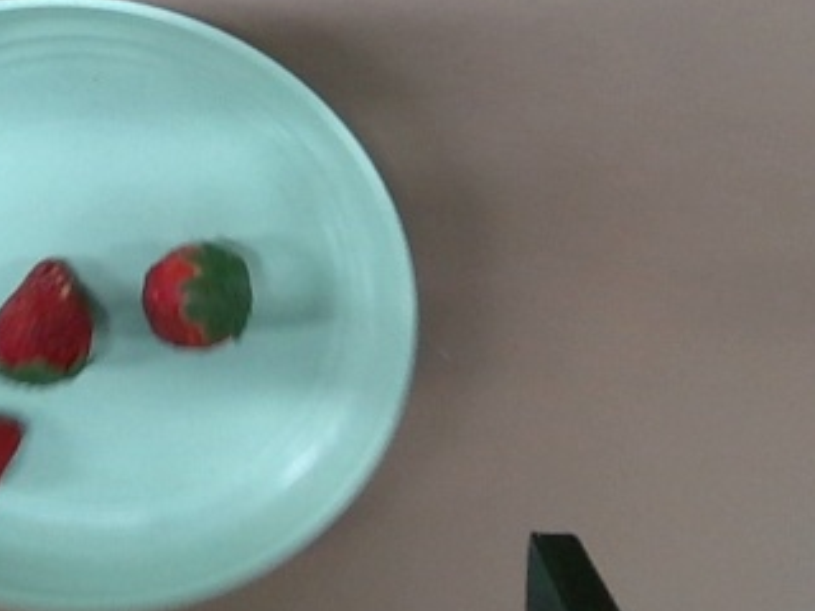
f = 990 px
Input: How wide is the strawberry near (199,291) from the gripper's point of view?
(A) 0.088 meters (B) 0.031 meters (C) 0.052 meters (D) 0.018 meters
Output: (B)
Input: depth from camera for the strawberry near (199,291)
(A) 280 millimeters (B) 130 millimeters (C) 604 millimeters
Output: (A)
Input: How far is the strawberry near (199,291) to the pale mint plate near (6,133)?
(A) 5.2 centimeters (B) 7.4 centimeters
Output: (B)
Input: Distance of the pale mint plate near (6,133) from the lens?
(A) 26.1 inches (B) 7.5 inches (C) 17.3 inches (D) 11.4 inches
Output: (D)
